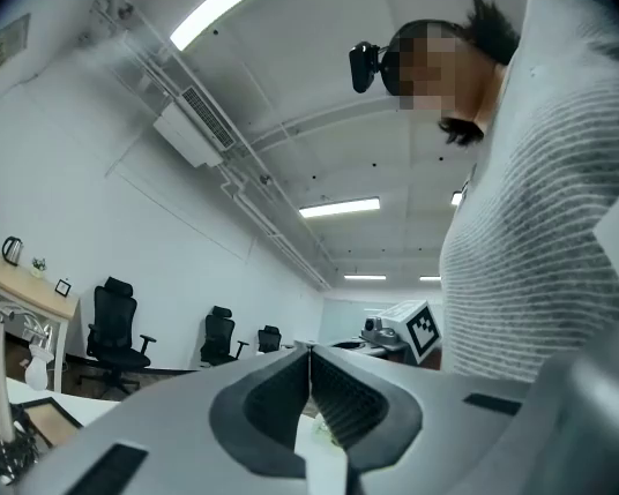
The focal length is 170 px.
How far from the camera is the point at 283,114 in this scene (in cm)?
192.8

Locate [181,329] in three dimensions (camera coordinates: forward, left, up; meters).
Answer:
(1.998, 1.836, -1.160)

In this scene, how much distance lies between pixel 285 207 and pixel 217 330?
2666 mm

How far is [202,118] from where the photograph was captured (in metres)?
1.557

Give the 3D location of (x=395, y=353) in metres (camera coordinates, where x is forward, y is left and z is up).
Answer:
(0.186, -0.110, -0.133)

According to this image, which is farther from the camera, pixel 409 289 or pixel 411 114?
pixel 409 289

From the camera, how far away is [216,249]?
2.675 metres

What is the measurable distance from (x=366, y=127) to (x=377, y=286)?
4810mm

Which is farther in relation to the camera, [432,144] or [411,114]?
[432,144]

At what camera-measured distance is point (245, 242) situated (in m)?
3.255

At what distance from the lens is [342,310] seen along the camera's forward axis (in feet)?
18.515

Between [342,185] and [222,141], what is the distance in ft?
6.915

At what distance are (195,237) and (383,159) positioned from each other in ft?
10.232

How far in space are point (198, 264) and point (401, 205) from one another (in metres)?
3.802

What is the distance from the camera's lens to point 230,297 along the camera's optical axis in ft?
9.302

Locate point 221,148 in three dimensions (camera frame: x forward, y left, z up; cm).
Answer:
(192.7, 110.9, 128.2)

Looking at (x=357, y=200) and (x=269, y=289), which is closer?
(x=357, y=200)

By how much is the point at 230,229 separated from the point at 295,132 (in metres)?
1.918

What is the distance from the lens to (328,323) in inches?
221.12

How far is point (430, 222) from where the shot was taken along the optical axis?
3464mm

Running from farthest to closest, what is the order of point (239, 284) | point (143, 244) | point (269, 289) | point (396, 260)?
point (396, 260)
point (269, 289)
point (239, 284)
point (143, 244)

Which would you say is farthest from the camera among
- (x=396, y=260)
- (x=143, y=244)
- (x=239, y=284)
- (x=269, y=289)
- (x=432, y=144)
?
(x=396, y=260)

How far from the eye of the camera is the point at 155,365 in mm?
1547
